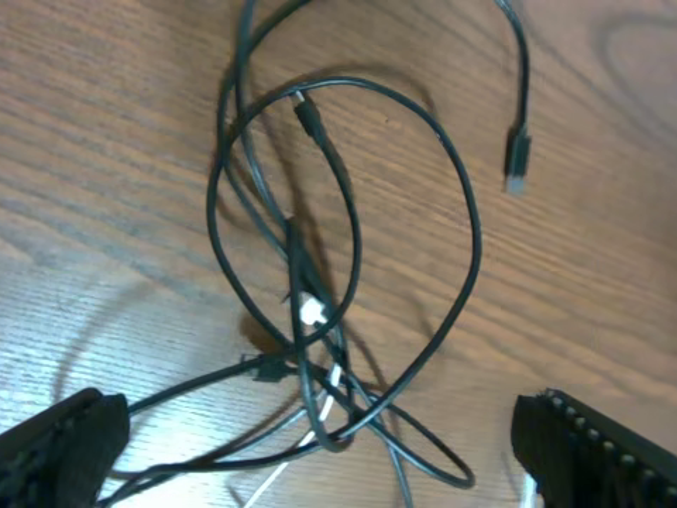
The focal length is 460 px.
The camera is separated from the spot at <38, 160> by 0.220 meters.
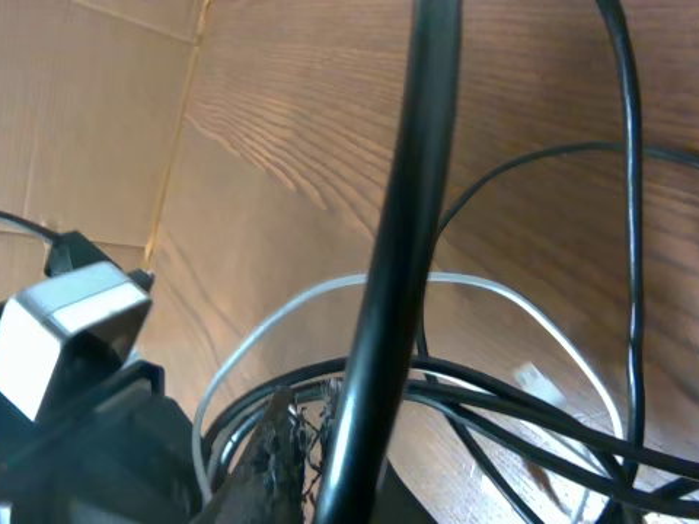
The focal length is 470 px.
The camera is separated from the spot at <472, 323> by 0.297 meters.
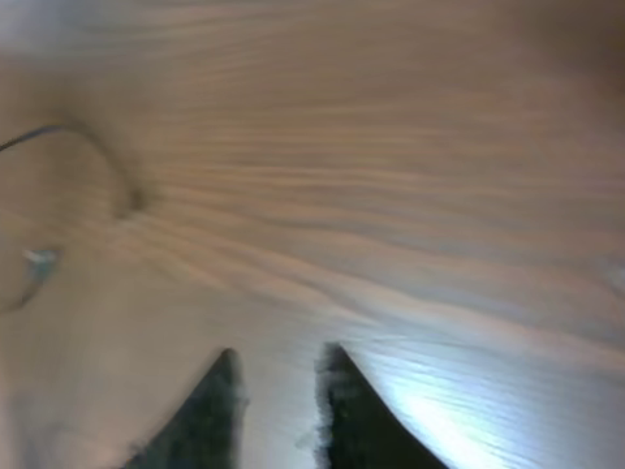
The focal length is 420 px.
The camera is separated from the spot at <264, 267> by 0.290 meters.
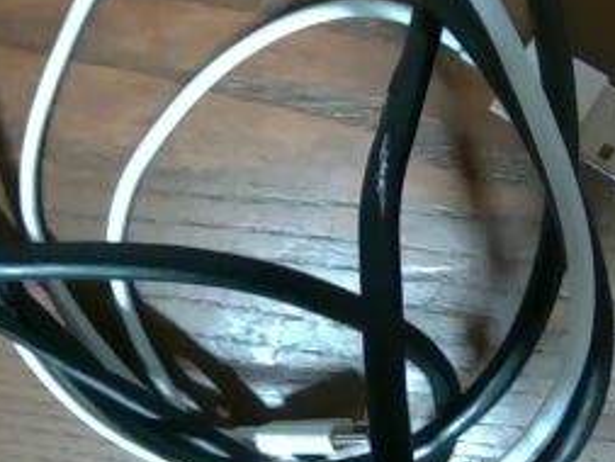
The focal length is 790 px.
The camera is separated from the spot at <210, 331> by 0.161 meters.
